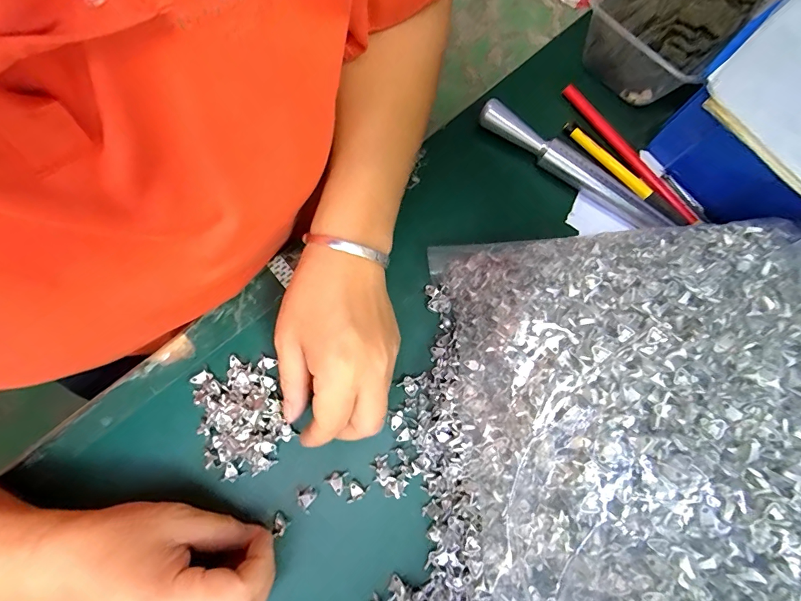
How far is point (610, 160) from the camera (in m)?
0.341
